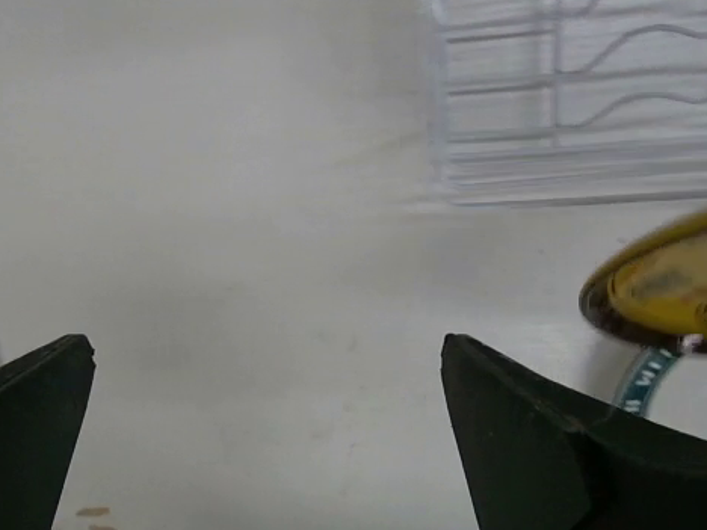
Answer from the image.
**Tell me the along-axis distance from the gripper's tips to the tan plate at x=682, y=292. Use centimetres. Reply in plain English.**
The axial distance from the jaws to the tan plate at x=682, y=292 is 5 cm.

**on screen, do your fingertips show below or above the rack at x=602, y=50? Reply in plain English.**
The fingertips appear below the rack at x=602, y=50 in the picture.

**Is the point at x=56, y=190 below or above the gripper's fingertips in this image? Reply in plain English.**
In the image, the point at x=56, y=190 is above the gripper's fingertips.

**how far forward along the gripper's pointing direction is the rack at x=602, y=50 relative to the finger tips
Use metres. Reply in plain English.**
For the fingertips to be even with the rack at x=602, y=50, the arm must advance 0.24 m.

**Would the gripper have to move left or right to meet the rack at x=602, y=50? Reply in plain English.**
From the hand's current position, the rack at x=602, y=50 is to the right.

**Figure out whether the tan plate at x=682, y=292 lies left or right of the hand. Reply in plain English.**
Relative to my fingers, the tan plate at x=682, y=292 is on my right.

